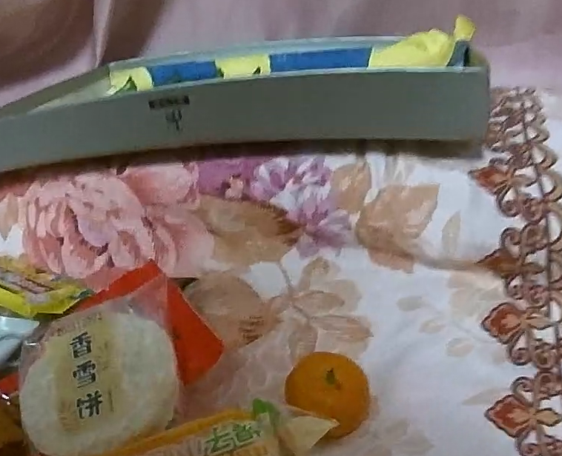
Give the depth of pixel (500, 139) relative to the camera. Report lengths in centimetres.

29.1 cm

At what distance from the camera does pixel (466, 271) appear, in centimetres?

27.4 cm

Work out how much farther pixel (322, 286) lies from the camera than pixel (484, 435) does. Report lengths in centimetres.

8.5 cm

Estimate how far pixel (302, 89) lies from pixel (500, 139) in the physical scene. Report lengths in centimetres.

11.4 cm

Camera-wise, pixel (302, 89) or pixel (319, 8), which is closer?

Pixel (302, 89)

Pixel (39, 0) — depth, in centimetres?

46.5 cm

In three-dimensional space, how far apart are pixel (322, 286) and pixel (39, 0), in centimetres?

39.6 cm

